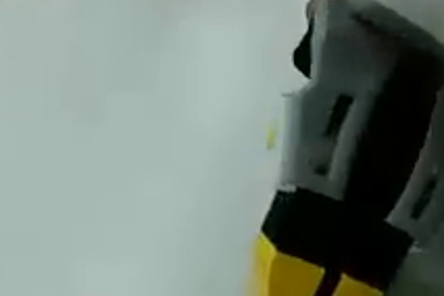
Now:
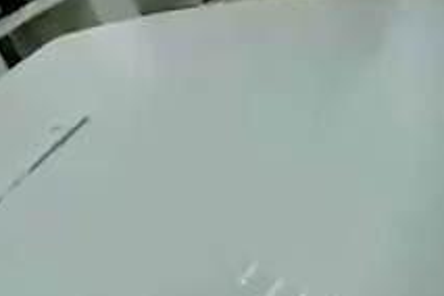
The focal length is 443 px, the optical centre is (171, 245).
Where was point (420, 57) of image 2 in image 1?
[204, 34]
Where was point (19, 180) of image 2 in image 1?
out of view
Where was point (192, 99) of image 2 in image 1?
[0, 77]
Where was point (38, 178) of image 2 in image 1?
out of view
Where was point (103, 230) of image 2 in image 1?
out of view
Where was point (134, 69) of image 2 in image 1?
out of view
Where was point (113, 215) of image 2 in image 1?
out of view
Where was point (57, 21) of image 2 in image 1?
out of view
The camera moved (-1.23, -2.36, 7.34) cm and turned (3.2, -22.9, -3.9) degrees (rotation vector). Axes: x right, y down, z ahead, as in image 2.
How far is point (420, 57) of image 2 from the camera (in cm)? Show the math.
In image 1: (204, 34)
Lens distortion: too large to triangulate
Depth by eye ≈ 39.7 cm
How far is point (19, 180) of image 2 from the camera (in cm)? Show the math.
In image 1: out of view, so can't triangulate
Depth by eye ≈ 51.6 cm
